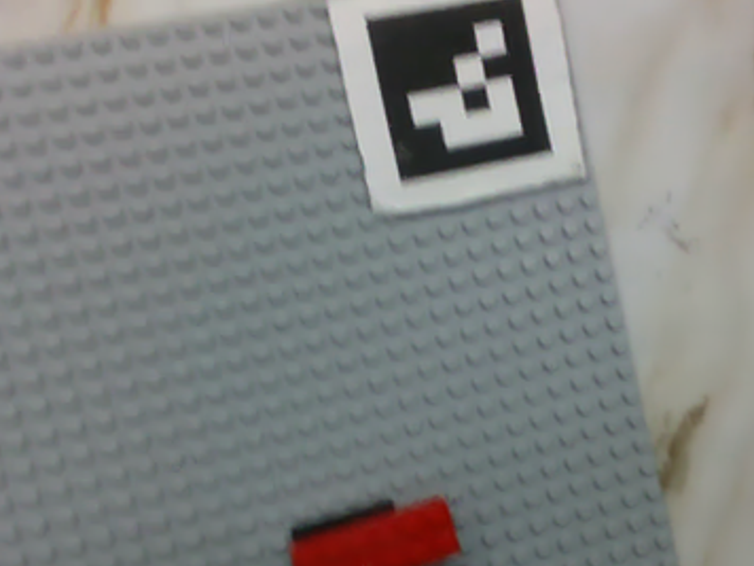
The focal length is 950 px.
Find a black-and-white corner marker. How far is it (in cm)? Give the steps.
Pixel: (452, 45)
Edge pixels: (353, 109), (567, 66)
Size in pixels = √((567 - 353)² + (109 - 66)²) = 218 px
Real size ≈ 7.0 cm
Distance = focal length × real size / size in pixels = 950 × 7.0 / 218 = 30.5 cm
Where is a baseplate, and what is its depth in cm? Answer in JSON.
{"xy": [102, 352], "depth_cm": 27.7}
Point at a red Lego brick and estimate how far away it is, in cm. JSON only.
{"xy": [395, 541], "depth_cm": 28.1}
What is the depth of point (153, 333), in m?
0.280
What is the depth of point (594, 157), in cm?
30.9
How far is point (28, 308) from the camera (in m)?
0.273
